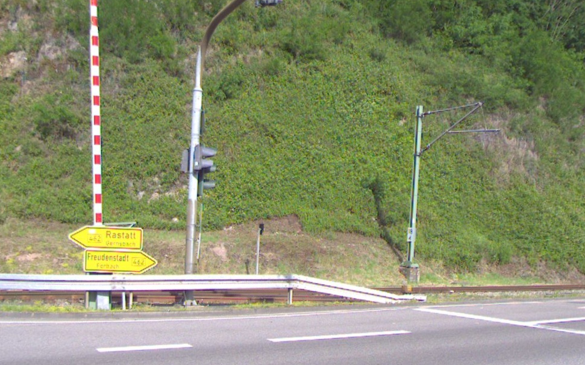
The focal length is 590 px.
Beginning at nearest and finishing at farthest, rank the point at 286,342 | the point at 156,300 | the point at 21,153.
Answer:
the point at 286,342 < the point at 156,300 < the point at 21,153

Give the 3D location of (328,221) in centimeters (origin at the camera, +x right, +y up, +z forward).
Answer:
(170, -187, 2932)

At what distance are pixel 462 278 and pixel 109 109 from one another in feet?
63.0

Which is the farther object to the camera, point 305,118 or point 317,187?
point 305,118

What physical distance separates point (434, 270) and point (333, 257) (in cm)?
545

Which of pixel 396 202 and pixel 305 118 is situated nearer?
pixel 396 202

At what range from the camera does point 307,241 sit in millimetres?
26972

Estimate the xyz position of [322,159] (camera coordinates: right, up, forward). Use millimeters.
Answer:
(1604, 1213, 33187)

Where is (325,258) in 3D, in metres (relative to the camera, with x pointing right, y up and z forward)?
(1.43, -3.24, 25.92)

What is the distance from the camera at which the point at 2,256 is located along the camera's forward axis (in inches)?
800

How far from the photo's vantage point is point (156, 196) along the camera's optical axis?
27.6 metres

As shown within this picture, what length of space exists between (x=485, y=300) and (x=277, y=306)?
703 centimetres

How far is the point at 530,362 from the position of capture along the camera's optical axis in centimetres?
803

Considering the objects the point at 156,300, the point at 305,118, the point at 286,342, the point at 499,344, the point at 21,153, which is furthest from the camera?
the point at 305,118

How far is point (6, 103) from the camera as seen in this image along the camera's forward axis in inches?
1191

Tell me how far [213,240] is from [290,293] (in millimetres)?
9275

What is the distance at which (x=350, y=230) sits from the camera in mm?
29784

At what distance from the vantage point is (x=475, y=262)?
1179 inches

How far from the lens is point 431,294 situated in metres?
18.2

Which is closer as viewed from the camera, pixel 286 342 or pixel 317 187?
pixel 286 342

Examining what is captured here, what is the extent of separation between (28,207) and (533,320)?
1940cm

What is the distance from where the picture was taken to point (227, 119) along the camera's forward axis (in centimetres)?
3252

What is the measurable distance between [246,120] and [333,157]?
207 inches
